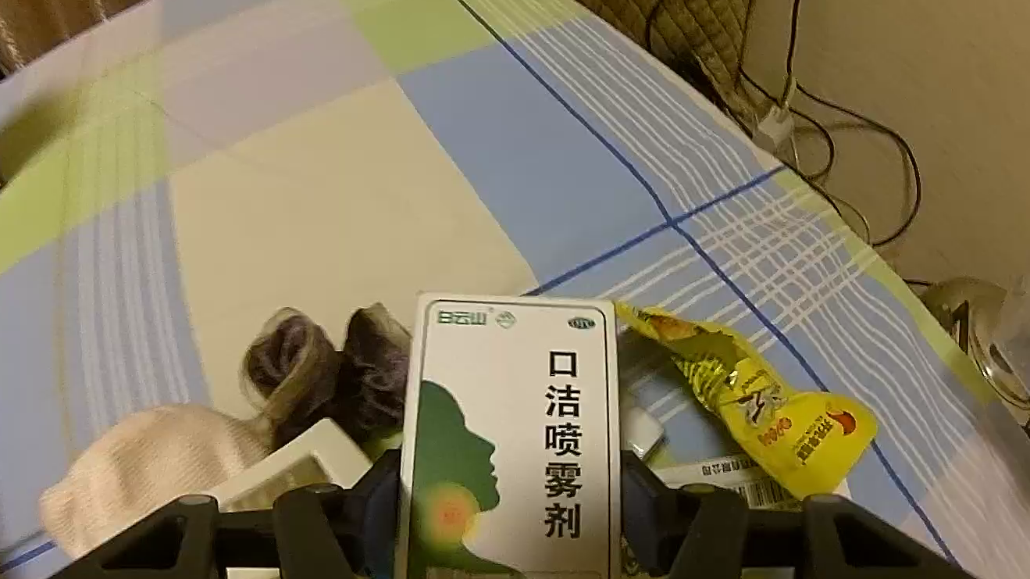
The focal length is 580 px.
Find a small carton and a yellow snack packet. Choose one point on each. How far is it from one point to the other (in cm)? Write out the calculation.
Small carton: pixel (511, 465), depth ~ 13.6 cm
Yellow snack packet: pixel (806, 437), depth ~ 18.0 cm
Offset in the image plane ~ 10.1 cm
Depth offset = 18.0 - 13.6 = 4.4 cm
Straight-line distance = sqrt(offset in the image plane**2 + depth offset**2) = sqrt(10.1**2 + 4.4**2) = 11.0 cm
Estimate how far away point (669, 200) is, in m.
0.28
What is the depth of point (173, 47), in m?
0.36
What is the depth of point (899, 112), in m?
0.60
